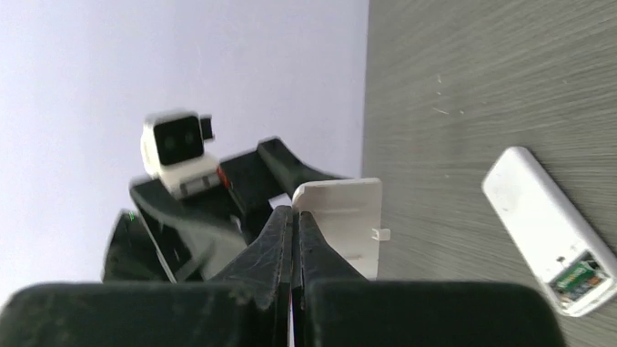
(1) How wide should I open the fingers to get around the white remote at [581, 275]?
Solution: 2 inches
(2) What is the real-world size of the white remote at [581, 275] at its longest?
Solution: 5 inches
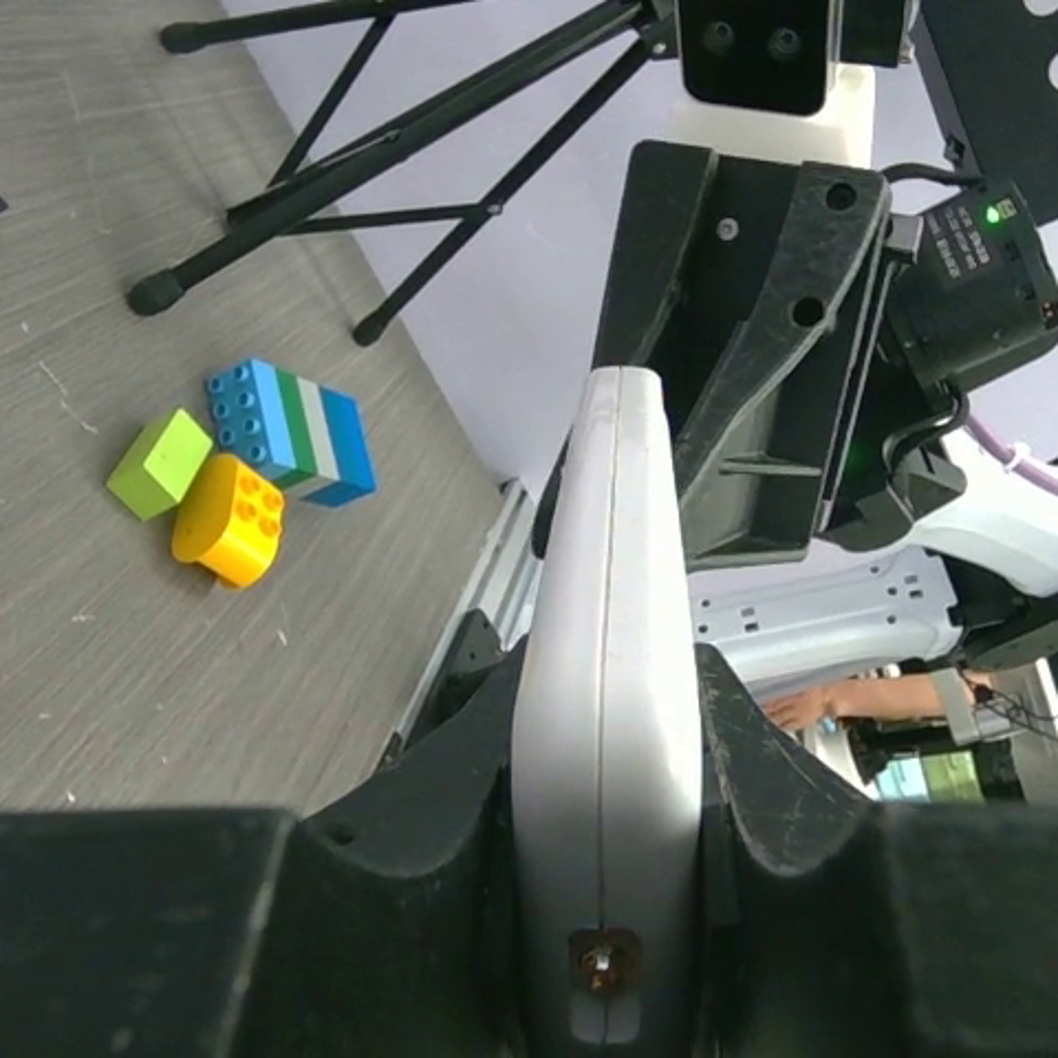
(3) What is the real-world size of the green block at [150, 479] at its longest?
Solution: 2 inches
